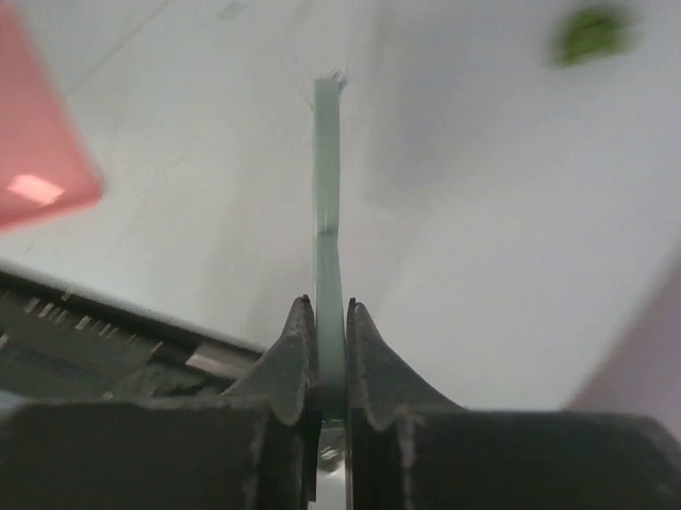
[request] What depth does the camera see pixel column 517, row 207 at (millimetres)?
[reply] 334 millimetres
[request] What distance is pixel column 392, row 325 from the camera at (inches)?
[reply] 15.2 inches
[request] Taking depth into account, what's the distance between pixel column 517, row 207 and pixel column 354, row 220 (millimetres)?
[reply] 120 millimetres
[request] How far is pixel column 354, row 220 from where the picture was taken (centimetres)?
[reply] 34.8 centimetres
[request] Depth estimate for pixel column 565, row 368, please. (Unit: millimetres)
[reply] 394 millimetres
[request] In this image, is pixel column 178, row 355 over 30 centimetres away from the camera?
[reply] yes
